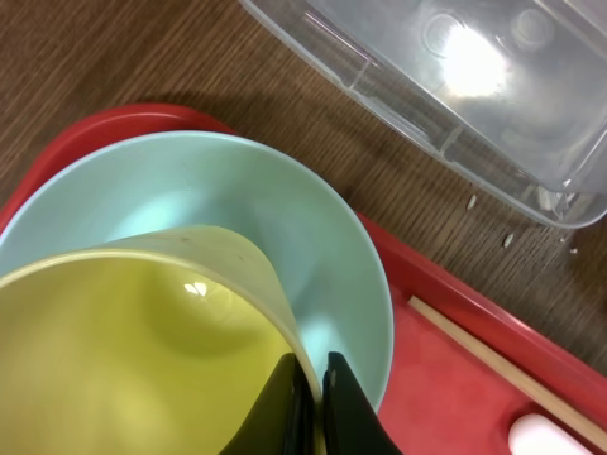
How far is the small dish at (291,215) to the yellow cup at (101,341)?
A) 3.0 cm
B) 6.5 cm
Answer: B
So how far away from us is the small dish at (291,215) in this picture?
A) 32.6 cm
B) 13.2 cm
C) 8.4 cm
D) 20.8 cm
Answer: B
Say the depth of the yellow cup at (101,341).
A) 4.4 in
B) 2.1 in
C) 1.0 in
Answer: A
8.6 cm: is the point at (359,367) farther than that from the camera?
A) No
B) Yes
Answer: B
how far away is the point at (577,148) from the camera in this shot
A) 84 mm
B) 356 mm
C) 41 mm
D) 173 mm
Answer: D
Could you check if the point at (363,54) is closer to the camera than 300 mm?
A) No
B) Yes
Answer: B
